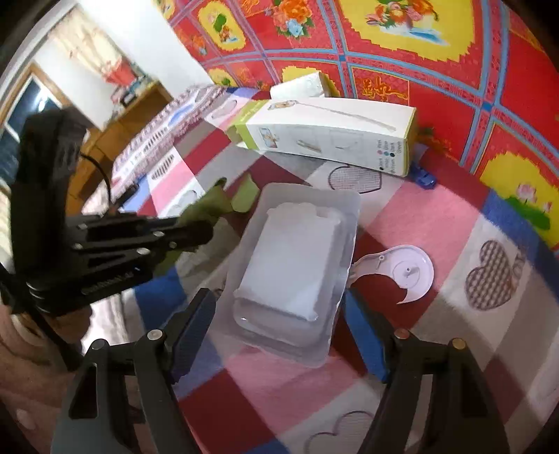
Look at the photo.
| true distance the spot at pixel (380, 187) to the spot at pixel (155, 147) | 47.3 cm |
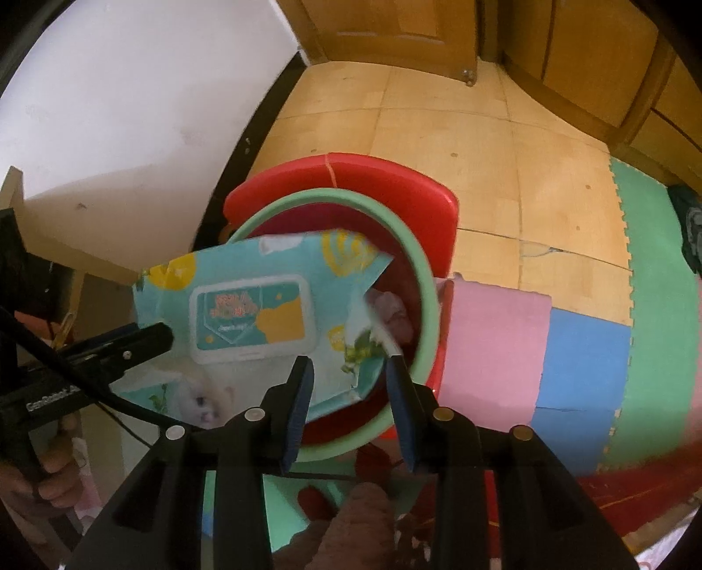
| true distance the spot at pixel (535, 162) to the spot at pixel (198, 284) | 95.9 cm |
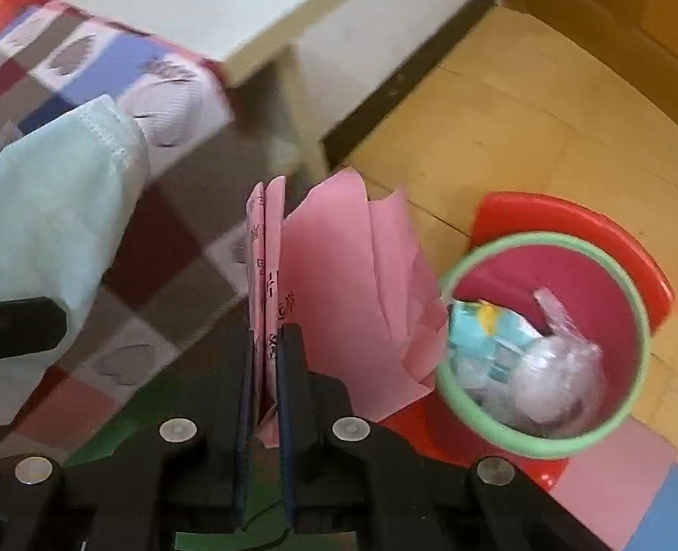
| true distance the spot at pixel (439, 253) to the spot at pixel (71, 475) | 102.5 cm |
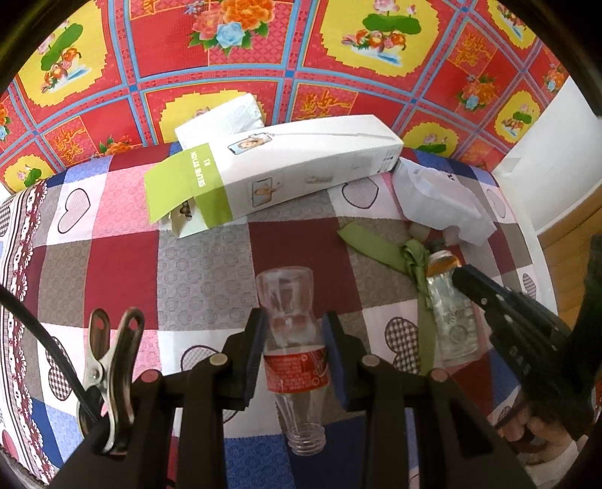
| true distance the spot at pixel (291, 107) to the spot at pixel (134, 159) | 17.3 cm |
